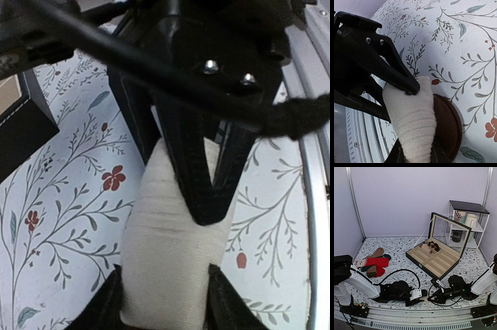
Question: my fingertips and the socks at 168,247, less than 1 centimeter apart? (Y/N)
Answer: N

